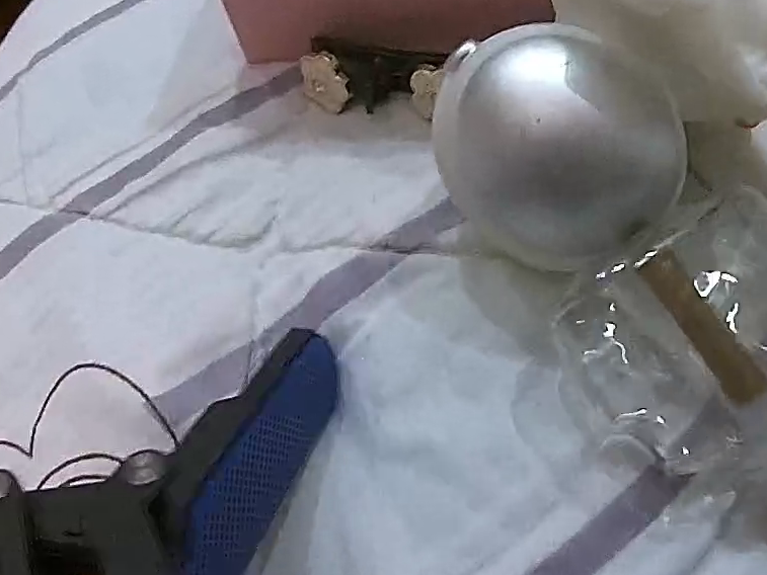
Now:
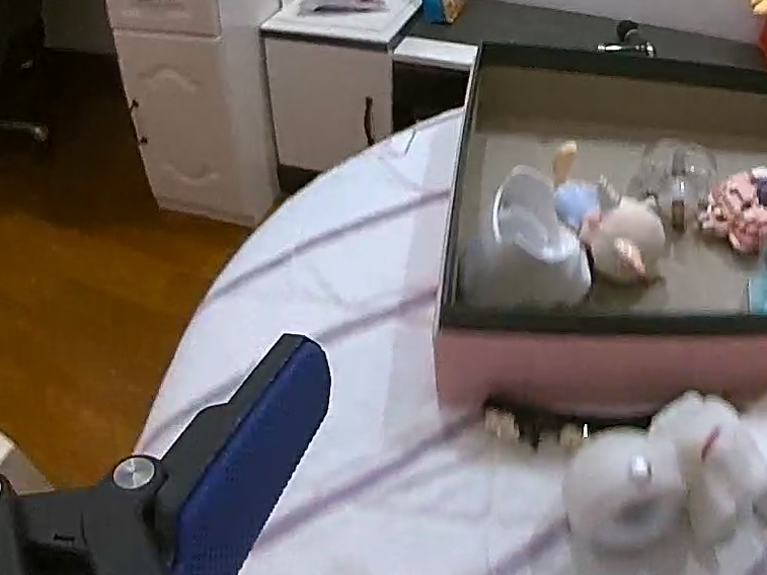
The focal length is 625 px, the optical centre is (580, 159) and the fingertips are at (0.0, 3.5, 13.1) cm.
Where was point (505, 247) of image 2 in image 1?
out of view
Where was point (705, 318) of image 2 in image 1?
out of view
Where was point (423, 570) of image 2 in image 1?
[148, 332]
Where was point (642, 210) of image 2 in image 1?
out of view
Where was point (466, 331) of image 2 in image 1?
out of view
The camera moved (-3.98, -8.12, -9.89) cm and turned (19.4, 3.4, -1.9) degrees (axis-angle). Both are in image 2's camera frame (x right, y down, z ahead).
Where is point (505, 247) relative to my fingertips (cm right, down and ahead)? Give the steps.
Same point in image 1: out of view, so can't triangulate
Estimated depth ≈ 25.6 cm
Right of the camera = (x - centre x) * depth / focal length = (505 - 580) * 25.6 / 625 = -3.1 cm
Down from the camera = (y - centre y) * depth / focal length = (247 - 159) * 25.6 / 625 = 3.6 cm
Offset = (right, down, depth) - fingertips = (-3.1, 3.6, 25.6) - (0.0, 3.5, 13.1) = (-3.1, 0.1, 12.5) cm
Between the fingers? no
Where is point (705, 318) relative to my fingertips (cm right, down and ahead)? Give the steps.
Same point in image 1: out of view, so can't triangulate
Estimated depth ≈ 23.0 cm
Right of the camera ≈ 4.8 cm
Down from the camera ≈ 6.1 cm
Offset = (right, down, depth) - fingertips = (4.8, 6.1, 23.0) - (0.0, 3.5, 13.1) = (4.8, 2.6, 9.9) cm
Between the fingers? no
